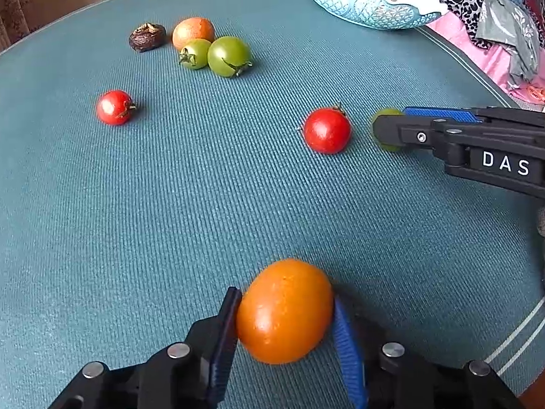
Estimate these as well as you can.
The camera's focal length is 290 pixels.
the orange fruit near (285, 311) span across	3.3 cm.
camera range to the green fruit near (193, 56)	19.8 cm.
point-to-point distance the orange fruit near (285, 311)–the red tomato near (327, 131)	10.9 cm.
